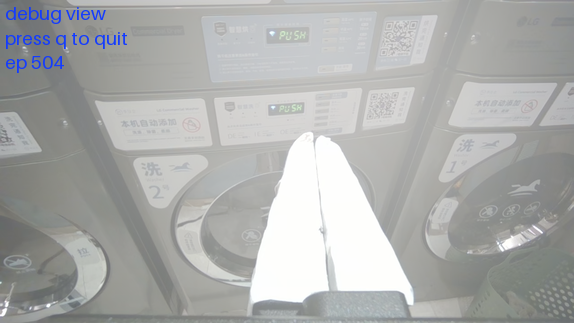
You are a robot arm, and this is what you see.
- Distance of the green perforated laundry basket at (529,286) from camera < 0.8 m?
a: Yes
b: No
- b
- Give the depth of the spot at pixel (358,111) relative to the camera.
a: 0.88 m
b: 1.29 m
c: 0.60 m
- c
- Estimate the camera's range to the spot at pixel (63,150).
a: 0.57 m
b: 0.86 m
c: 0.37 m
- a
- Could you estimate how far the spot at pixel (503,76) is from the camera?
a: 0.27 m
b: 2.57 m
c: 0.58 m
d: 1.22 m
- c
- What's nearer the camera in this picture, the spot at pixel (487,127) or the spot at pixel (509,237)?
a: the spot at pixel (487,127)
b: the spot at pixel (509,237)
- a
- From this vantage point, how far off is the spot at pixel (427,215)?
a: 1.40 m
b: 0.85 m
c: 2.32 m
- b
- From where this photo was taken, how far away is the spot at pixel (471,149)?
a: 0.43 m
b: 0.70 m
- b
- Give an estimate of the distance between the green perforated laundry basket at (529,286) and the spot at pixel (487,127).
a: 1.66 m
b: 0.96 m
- b
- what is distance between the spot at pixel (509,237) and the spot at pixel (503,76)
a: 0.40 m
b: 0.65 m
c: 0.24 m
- b
